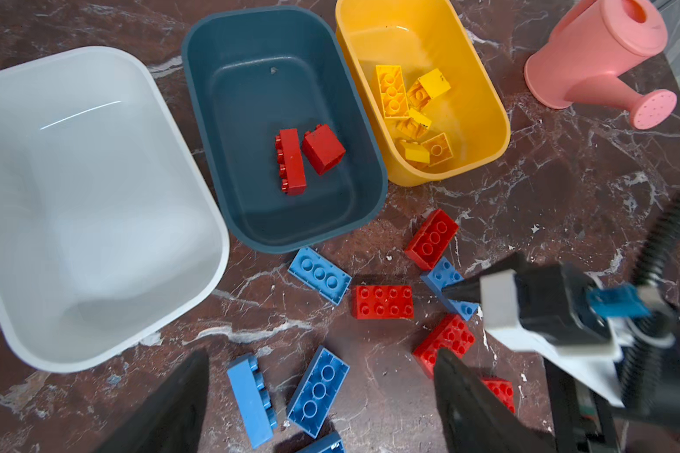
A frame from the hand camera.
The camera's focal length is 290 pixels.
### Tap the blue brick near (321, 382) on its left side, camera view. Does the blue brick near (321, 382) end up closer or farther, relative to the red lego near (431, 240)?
closer

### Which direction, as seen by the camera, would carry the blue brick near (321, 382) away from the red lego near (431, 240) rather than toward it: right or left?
left

